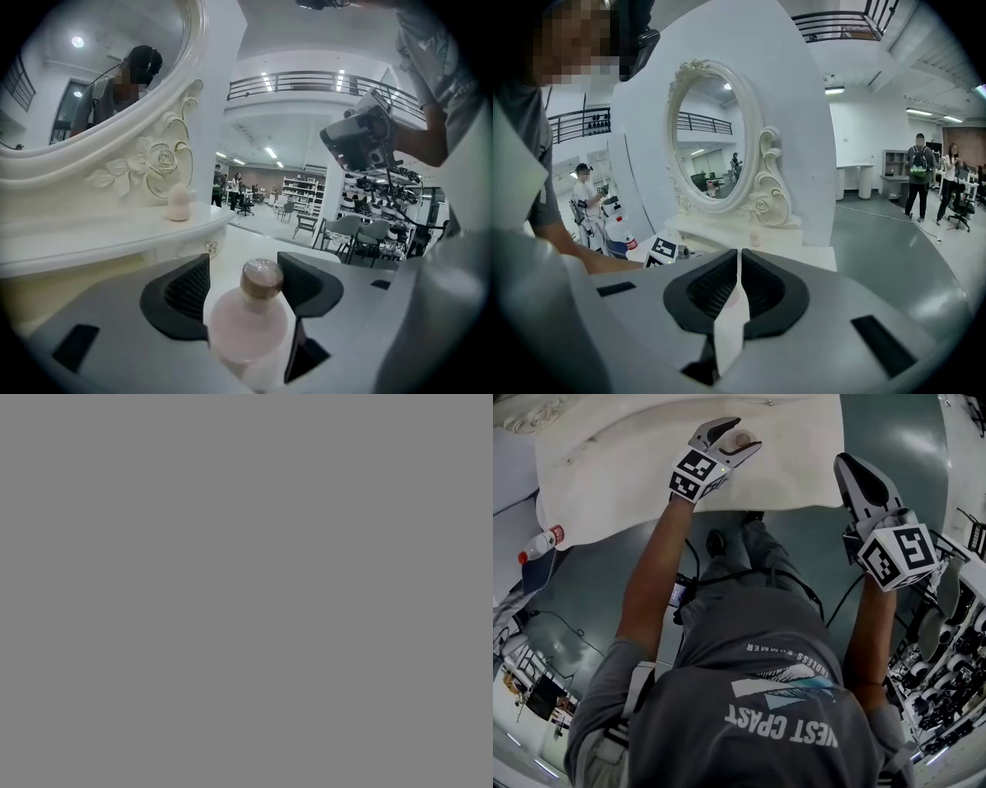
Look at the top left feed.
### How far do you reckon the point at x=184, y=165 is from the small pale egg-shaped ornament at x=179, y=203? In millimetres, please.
roughly 135 millimetres

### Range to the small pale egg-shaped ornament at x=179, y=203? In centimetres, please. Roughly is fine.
roughly 16 centimetres

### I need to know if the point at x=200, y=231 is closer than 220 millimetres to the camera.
yes

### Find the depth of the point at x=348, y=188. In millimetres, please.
roughly 1633 millimetres

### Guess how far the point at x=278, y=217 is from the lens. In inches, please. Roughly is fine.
roughly 167 inches

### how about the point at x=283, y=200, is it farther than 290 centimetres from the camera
yes

